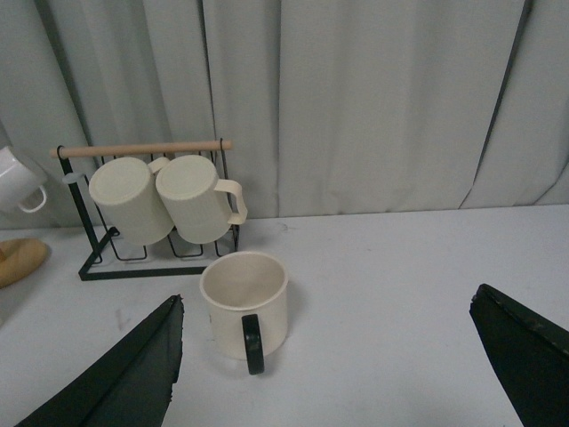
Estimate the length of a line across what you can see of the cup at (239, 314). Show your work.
True size: about 8.2 cm
Endpoints: (210, 323), (286, 301)
Size in pixels = sqrt((286 - 210)^2 + (323 - 301)^2) = 79 px
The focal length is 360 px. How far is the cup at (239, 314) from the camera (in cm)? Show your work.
Depth = focal length * true size / size in pixels = 360 * 8.2 / 79 = 37.4 cm
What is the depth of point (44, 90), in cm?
48.2
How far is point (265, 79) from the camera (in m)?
0.498
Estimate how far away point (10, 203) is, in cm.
48.0
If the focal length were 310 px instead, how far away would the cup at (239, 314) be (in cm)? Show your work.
Depth = focal length * true size / size in pixels = 310 * 8.2 / 79 = 32.2 cm
